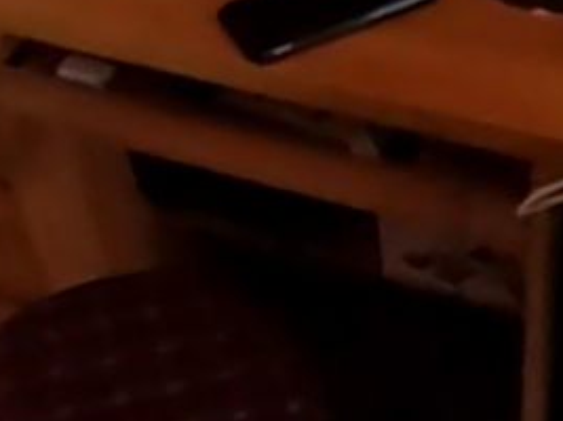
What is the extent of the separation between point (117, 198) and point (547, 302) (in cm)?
56.4

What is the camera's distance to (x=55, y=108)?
131.5cm

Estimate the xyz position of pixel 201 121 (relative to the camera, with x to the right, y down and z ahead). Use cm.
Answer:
(-7.0, -7.9, 121.7)

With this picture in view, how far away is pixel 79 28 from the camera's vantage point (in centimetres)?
116.8

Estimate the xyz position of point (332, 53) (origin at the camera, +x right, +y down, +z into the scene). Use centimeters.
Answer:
(3.9, -12.2, 106.0)

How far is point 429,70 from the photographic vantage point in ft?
3.41

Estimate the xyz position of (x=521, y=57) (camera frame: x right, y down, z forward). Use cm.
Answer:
(18.5, -11.8, 103.6)

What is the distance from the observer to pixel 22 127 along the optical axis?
4.456 feet

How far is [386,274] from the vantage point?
4.886 feet

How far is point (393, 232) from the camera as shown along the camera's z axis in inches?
56.71

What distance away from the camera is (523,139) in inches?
39.10

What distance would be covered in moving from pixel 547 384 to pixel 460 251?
0.23 m

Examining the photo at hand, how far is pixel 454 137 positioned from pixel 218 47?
21.7 cm

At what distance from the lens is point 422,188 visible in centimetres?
116.2

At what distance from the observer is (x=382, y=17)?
1081mm
